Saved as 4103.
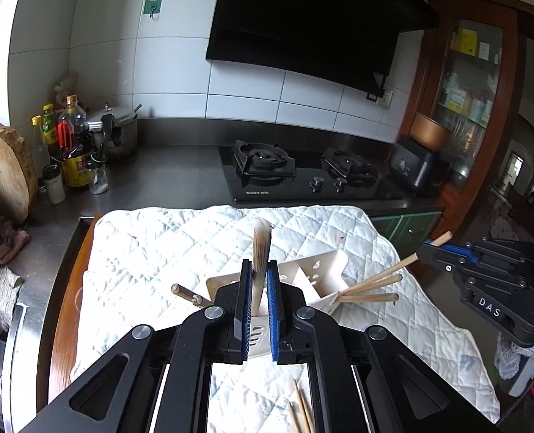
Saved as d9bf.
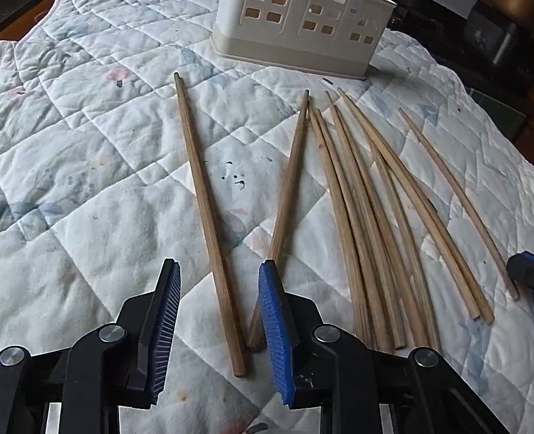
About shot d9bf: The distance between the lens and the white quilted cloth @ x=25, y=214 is 5.6 inches.
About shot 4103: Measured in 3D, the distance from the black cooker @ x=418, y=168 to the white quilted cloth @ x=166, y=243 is 42.5 inches.
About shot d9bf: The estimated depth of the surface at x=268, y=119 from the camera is 10.0 inches.
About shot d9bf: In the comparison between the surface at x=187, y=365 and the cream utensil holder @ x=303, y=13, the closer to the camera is the surface at x=187, y=365.
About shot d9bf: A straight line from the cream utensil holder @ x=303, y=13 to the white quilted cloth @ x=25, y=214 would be 11.7 inches long.
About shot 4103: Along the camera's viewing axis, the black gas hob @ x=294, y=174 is 33.7 inches out.
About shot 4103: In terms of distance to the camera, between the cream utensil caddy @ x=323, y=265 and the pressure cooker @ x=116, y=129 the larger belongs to the pressure cooker.
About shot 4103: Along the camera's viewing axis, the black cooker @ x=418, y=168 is 36.4 inches out.
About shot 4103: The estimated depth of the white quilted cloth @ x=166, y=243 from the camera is 17.7 inches.
